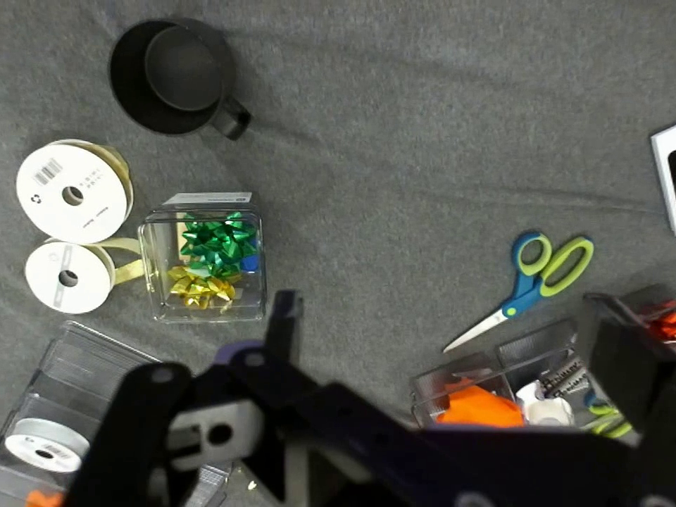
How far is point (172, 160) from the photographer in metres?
0.509

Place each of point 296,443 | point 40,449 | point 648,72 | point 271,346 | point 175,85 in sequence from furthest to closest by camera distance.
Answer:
point 40,449, point 648,72, point 175,85, point 271,346, point 296,443

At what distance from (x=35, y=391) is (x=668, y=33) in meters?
0.747

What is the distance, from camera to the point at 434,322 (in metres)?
0.609

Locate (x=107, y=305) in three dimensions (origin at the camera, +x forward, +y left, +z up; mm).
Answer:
(574, 254, -57)

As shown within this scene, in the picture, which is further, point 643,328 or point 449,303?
point 449,303

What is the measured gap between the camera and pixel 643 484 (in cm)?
7.1

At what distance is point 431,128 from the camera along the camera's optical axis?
1.675 ft

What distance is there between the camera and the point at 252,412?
0.111 m

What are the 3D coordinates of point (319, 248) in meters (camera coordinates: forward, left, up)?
(0.559, 0.020, 0.005)

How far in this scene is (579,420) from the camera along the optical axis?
0.684 metres

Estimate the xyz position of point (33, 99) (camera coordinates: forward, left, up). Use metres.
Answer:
(0.479, 0.278, 0.141)

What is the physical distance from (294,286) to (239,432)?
18.28 inches

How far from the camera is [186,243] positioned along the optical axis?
0.471m

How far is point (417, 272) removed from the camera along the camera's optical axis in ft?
1.897

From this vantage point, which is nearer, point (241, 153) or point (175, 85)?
point (175, 85)

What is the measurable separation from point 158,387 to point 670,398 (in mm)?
97

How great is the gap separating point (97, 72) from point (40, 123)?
74 mm

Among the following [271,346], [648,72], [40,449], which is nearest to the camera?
[271,346]

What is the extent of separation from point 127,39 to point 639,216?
1.747ft

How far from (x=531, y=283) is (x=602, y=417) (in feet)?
0.795

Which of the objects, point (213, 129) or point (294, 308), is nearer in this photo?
point (294, 308)

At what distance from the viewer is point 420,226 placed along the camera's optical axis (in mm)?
555
